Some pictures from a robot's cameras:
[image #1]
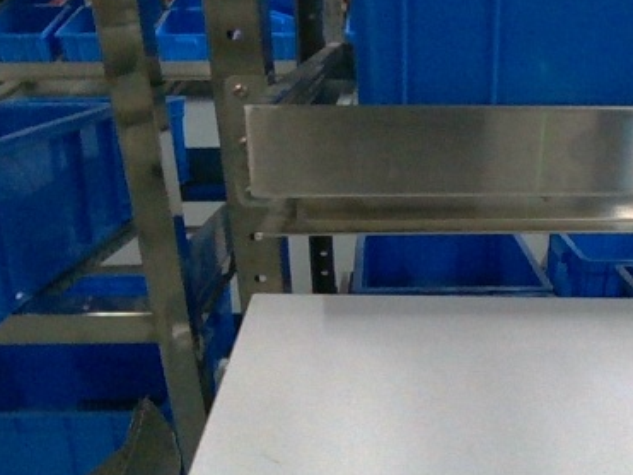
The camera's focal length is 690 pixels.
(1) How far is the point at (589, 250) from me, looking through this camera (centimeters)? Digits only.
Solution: 143.7
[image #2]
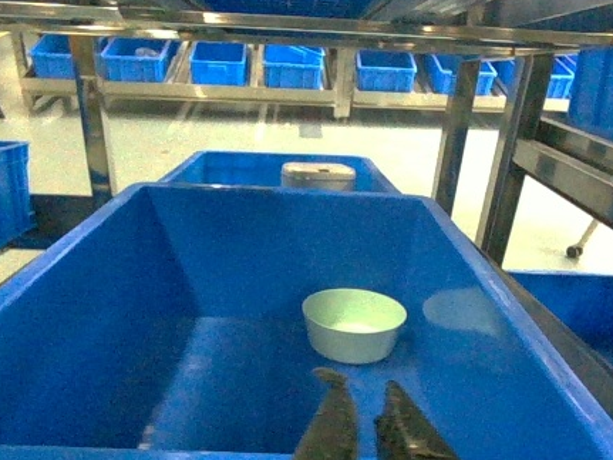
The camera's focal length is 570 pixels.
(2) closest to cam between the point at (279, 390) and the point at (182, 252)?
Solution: point at (279, 390)
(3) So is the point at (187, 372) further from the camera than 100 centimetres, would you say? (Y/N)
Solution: N
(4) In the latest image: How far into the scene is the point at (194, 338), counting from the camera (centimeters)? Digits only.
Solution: 66.3
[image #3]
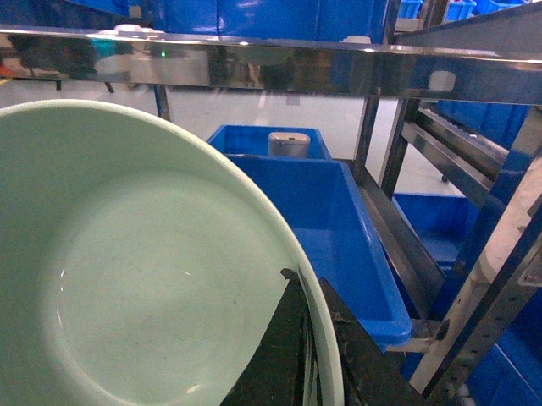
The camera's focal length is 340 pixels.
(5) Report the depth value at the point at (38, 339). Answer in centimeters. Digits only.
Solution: 11.2
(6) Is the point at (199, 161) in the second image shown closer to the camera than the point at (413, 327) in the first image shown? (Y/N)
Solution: N
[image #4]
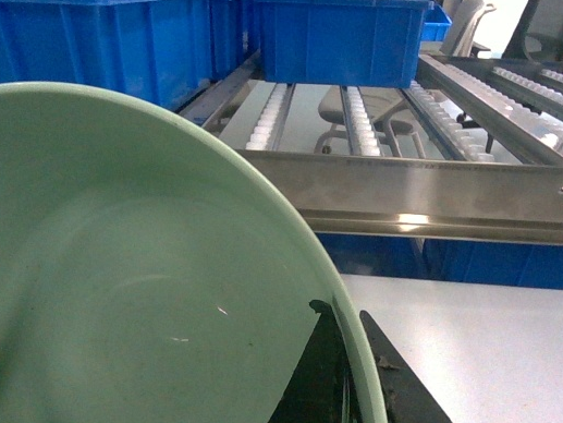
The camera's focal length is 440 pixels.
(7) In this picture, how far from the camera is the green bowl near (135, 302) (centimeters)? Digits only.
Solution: 11.5
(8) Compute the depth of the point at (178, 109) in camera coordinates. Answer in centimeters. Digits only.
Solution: 72.4
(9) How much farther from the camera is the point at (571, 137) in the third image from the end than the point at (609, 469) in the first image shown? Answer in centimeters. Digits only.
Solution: 49.6
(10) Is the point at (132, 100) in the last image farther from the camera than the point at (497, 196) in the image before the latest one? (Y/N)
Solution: N
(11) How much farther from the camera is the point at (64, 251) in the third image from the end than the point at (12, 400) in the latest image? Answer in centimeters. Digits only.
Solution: 33.2
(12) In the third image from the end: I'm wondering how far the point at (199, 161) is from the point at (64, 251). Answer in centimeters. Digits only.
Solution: 58.9
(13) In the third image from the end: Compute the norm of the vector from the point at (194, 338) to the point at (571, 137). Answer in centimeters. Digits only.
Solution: 66.6
